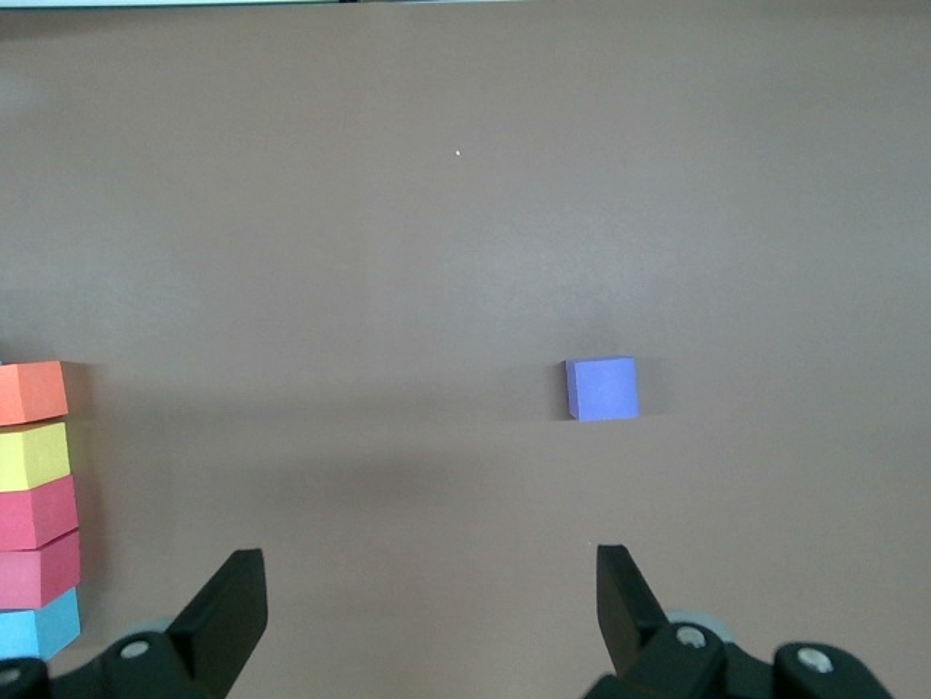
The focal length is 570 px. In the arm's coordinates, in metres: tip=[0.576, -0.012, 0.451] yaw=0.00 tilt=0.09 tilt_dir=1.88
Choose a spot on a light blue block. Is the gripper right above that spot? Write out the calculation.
Light blue block: at (602, 382)
Going straight down, the gripper lands at: (467, 393)
Offset right in the image: about 0.137 m
Offset up in the image: about 0.016 m
Image right, in the arm's axes = (cos(yaw), sin(yaw)) = (cos(0.00), sin(0.00)) = (1.000, 0.000)
Image up, in the arm's axes = (-sin(yaw), cos(yaw)) = (0.000, 1.000)
Move = offset right * image right + offset up * image up = 0.137 * (1.000, 0.000) + 0.016 * (0.000, 1.000) = (0.137, 0.016) m
Target = tip + move = (0.576, -0.012) + (0.137, 0.016) = (0.713, 0.004) m
Length of the move = sqrt(0.137^2 + 0.016^2) = 0.138 m
Lined up (within 0.02 m)? 0.138 >= 0.02, so no
